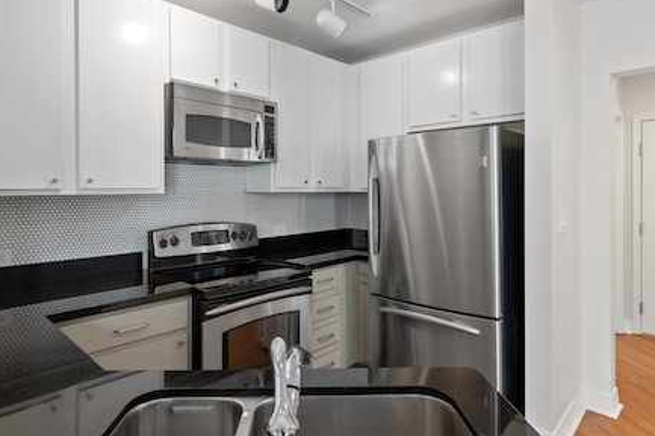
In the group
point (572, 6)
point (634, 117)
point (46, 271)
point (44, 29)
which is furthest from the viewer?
point (634, 117)

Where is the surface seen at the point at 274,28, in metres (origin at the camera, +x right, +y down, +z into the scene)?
(-0.39, -1.39, 2.93)

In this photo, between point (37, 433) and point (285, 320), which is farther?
point (285, 320)

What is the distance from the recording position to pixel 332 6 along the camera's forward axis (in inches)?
96.2

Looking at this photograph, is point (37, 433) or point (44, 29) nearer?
point (37, 433)

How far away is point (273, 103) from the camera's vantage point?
275 centimetres

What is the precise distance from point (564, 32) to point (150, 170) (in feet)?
7.95

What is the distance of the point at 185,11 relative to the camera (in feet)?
7.38

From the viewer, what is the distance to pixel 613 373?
2.78 metres

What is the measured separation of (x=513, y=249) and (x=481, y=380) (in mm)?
1452

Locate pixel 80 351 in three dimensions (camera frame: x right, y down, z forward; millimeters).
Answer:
(-689, 367, 1201)

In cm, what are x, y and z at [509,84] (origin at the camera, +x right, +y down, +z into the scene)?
(115, -86, 263)

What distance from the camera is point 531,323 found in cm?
228

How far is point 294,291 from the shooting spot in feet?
8.27

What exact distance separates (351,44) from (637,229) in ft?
10.6

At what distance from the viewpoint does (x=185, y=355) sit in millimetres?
2100

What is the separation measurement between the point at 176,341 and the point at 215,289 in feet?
0.95

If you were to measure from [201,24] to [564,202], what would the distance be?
2.27 m

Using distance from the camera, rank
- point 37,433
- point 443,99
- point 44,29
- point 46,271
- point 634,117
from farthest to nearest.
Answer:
point 634,117 > point 443,99 > point 46,271 > point 44,29 > point 37,433

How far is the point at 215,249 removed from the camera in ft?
8.99

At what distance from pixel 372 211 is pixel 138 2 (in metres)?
1.76

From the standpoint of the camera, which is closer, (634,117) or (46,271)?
(46,271)

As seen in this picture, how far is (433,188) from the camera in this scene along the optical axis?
241 centimetres
